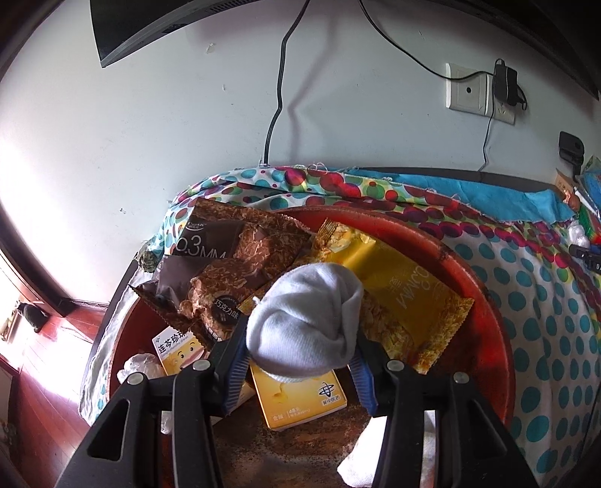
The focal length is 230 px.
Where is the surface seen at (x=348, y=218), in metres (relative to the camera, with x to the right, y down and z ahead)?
(0.052, -0.042, 0.229)

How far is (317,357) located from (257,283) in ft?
0.274

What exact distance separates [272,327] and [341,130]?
0.346 metres

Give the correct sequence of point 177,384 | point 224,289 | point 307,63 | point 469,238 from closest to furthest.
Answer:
point 177,384, point 224,289, point 469,238, point 307,63

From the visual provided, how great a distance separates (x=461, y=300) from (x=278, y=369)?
155 mm

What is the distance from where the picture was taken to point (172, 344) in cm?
15.9

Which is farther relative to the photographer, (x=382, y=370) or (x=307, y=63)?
(x=307, y=63)

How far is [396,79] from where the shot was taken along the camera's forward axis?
24.9 centimetres

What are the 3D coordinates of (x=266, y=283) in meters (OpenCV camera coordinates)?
(-0.022, 0.017, 0.161)

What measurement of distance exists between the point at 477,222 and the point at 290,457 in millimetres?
334

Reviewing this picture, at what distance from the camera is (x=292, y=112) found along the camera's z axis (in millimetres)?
312

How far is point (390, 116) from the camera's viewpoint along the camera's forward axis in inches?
11.79

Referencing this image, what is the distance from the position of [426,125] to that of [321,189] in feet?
0.748

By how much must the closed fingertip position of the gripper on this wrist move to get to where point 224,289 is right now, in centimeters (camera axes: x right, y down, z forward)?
(-4.9, -1.4, 2.0)

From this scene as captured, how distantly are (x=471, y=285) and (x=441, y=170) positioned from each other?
300 millimetres

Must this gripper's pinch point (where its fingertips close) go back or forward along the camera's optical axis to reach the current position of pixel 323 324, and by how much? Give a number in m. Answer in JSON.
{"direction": "back", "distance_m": 0.042}

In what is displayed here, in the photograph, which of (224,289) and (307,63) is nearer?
(224,289)

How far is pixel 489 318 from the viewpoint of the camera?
0.124m

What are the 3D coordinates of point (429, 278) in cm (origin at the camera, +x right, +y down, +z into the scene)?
(10.1, 1.5, 15.5)

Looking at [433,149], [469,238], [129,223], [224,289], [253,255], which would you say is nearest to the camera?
[224,289]

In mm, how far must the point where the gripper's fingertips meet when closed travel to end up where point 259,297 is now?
32

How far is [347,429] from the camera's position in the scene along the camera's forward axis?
0.126 meters

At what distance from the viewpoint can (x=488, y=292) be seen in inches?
5.25

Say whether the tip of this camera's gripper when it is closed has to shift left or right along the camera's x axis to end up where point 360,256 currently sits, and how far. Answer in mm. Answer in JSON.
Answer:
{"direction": "right", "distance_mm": 46}

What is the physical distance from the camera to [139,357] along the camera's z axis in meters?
0.141

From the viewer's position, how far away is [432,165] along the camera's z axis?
348 millimetres
